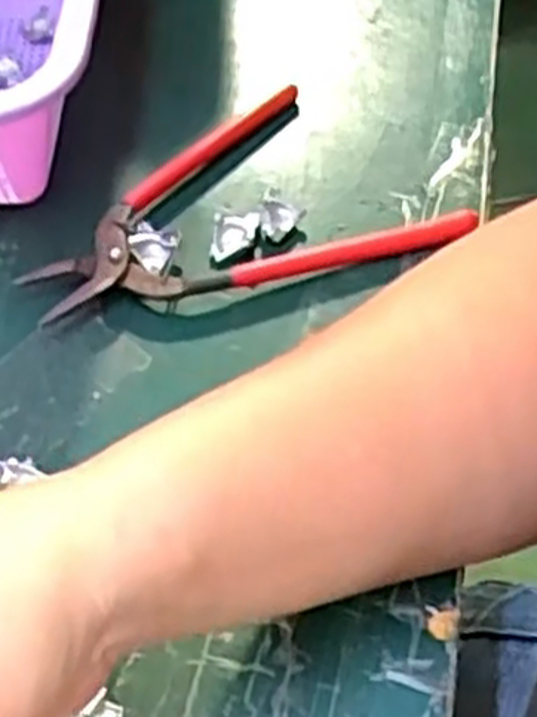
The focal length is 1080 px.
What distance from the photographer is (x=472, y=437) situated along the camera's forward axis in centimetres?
28.2

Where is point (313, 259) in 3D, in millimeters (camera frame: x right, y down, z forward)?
(17, -36, 398)

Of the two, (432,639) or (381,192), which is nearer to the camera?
(432,639)

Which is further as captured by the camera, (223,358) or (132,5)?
(132,5)

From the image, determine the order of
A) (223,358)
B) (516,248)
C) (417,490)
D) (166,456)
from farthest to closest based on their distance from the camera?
(223,358)
(516,248)
(417,490)
(166,456)

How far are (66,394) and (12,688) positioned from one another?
17.0 centimetres

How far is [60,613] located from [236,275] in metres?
0.190

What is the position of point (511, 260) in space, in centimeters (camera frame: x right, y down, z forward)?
(6.9, -2.8, 30.8)

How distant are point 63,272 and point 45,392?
48 mm

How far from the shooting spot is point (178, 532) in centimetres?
24.0

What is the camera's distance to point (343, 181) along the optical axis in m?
0.432

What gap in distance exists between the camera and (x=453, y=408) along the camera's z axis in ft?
0.926

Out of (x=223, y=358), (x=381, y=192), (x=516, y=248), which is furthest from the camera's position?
(x=381, y=192)

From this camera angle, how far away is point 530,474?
0.966 feet

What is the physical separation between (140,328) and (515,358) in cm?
15.3

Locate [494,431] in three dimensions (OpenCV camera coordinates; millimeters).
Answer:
(59, 19, 285)

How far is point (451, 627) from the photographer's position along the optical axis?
0.320 metres

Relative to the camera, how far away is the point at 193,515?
243 millimetres

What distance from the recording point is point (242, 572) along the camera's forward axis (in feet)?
0.844

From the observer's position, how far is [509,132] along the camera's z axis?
1.606 meters

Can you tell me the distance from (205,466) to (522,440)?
9.0 cm
